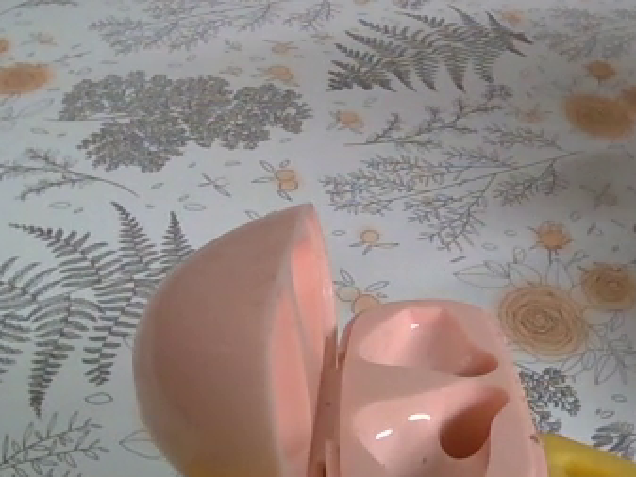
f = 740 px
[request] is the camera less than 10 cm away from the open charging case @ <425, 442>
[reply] Yes.
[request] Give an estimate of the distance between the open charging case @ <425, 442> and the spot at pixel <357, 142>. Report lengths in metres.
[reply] 0.333 m.
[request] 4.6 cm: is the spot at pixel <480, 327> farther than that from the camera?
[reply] Yes.
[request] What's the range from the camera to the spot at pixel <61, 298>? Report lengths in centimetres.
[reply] 31.8 cm.
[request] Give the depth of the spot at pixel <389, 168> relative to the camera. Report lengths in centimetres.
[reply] 38.5 cm.
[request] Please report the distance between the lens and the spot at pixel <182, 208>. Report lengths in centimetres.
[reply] 35.9 cm.
